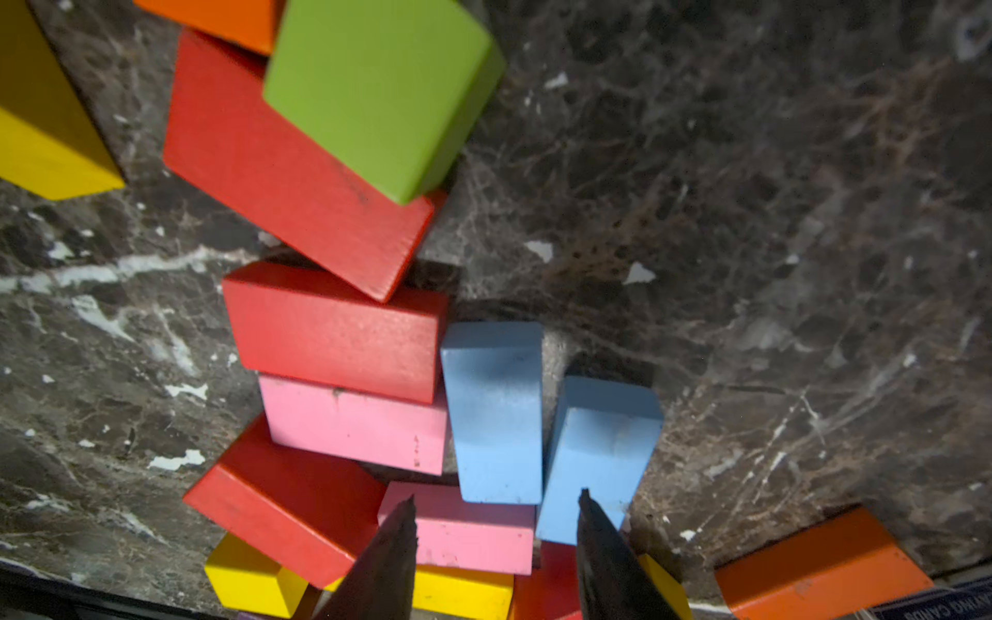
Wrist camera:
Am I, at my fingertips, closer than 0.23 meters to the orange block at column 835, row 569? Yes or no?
Yes.
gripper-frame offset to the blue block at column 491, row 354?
Left by 0.001 meters; up by 0.037 meters; forward by 0.019 meters.
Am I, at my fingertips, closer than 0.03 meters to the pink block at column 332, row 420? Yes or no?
No.
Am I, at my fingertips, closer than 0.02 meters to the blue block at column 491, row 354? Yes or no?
No.
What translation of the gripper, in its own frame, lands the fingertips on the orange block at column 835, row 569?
Right by 0.121 meters; down by 0.041 meters; forward by 0.011 meters.
